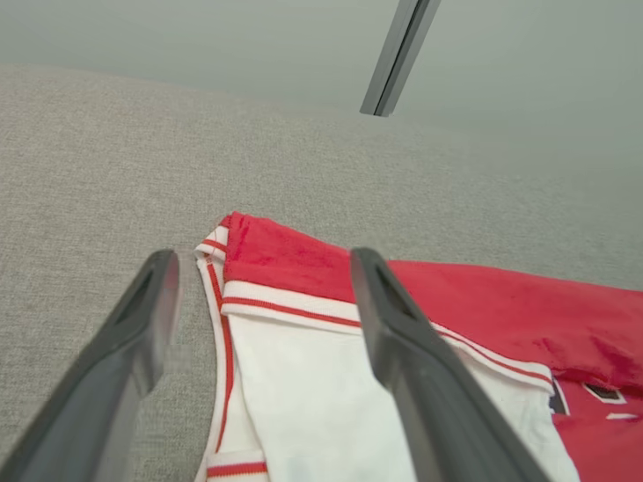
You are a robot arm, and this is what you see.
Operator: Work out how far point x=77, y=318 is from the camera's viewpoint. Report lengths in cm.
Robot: 20.2 centimeters.
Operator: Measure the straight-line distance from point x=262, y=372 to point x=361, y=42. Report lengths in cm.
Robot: 60.5 centimeters.
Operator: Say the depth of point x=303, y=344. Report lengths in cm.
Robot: 21.6 centimeters.
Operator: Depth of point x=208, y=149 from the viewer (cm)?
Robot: 33.2 centimeters.
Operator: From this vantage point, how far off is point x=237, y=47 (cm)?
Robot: 63.7 centimeters.
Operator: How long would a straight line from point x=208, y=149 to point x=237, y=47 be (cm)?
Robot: 38.2 centimeters.
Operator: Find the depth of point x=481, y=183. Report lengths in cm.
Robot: 39.8 centimeters.
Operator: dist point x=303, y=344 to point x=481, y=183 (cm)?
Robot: 25.6 centimeters.
